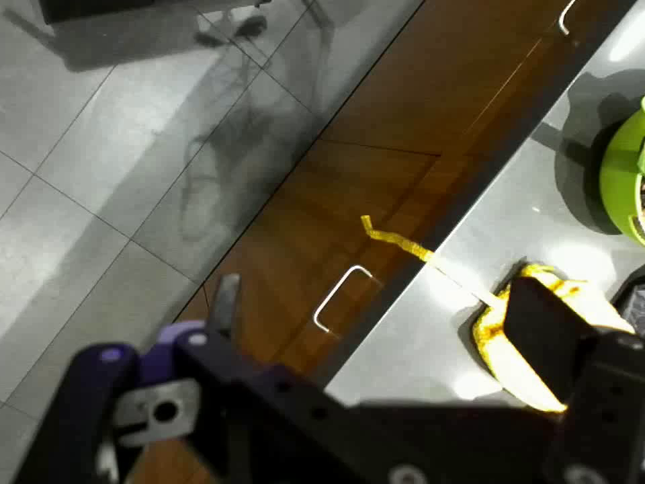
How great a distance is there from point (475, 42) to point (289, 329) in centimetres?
62.6

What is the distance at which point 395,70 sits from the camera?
4.098 feet

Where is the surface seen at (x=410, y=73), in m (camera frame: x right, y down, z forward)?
(0.198, -0.381, 1.133)

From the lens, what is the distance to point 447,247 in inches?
23.09

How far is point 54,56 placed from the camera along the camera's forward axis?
48.69 inches

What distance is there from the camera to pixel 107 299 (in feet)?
4.686

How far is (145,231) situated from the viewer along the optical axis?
1411 mm

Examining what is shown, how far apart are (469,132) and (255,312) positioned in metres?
0.527

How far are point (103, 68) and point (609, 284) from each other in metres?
1.243

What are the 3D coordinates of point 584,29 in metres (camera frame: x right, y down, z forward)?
(0.323, -0.264, 0.638)

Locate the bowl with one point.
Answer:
(620, 174)

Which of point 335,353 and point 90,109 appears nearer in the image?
point 335,353

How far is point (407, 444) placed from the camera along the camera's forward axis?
0.080 m

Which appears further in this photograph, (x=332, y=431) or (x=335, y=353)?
(x=335, y=353)

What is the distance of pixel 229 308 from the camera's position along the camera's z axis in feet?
0.433

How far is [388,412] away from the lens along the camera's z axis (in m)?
0.095

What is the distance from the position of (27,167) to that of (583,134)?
50.99 inches
